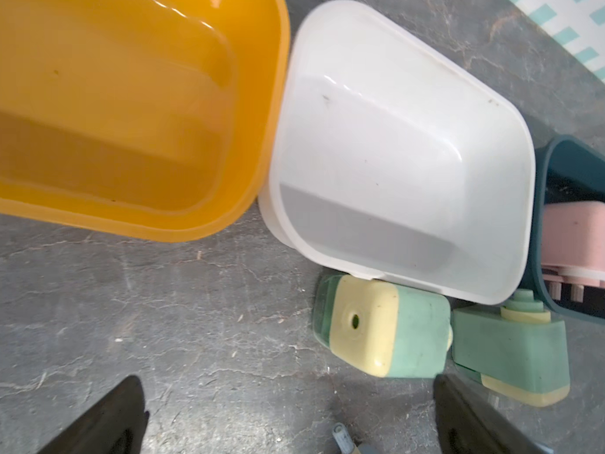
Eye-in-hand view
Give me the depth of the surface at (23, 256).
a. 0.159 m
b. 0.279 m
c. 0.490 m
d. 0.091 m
a. 0.159 m
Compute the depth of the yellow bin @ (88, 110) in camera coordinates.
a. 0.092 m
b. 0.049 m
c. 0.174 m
c. 0.174 m
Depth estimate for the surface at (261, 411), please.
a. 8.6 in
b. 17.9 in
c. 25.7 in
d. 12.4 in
a. 8.6 in
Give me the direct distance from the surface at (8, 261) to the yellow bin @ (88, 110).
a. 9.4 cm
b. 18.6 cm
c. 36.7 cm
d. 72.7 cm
a. 9.4 cm
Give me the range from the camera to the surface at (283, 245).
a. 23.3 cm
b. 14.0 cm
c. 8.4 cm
a. 23.3 cm
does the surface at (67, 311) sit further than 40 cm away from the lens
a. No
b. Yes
a. No
